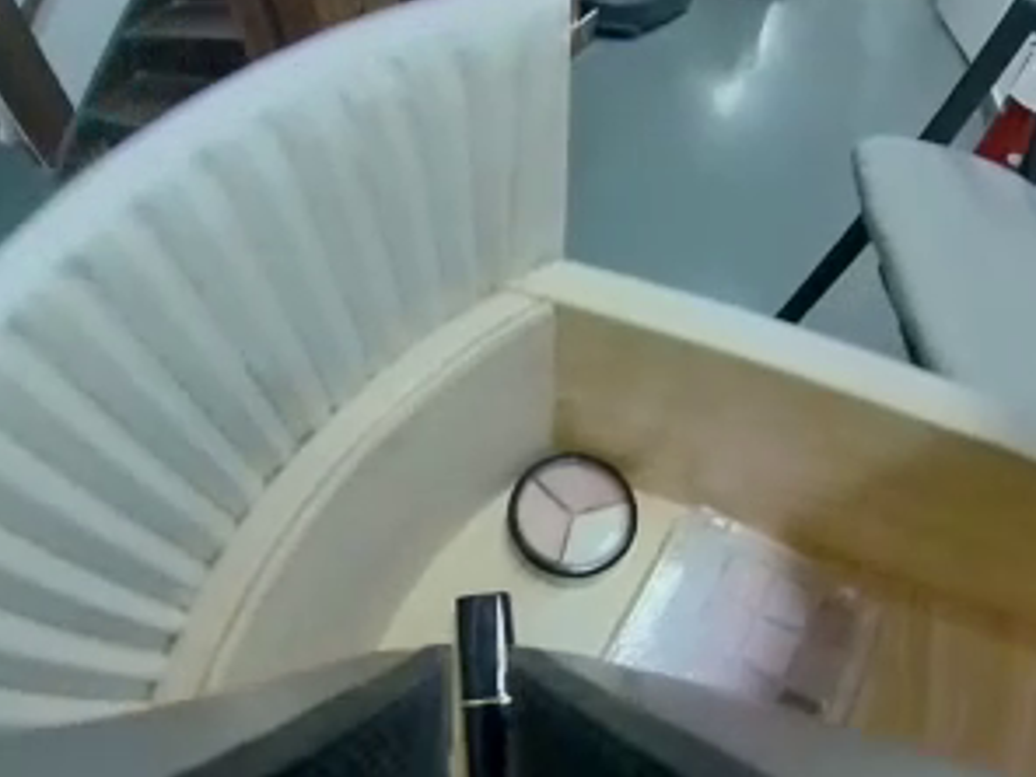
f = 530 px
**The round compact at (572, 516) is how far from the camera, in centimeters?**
Measured from the camera, the round compact at (572, 516) is 19.8 cm away.

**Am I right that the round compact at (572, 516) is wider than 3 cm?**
Yep

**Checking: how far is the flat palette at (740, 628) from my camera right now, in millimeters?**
The distance from the camera to the flat palette at (740, 628) is 177 mm.

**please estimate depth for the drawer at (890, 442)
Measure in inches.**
The camera is separated from the drawer at (890, 442) by 4.8 in.

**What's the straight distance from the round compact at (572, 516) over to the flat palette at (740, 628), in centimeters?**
The flat palette at (740, 628) lies at a distance from the round compact at (572, 516) of about 7.8 cm.

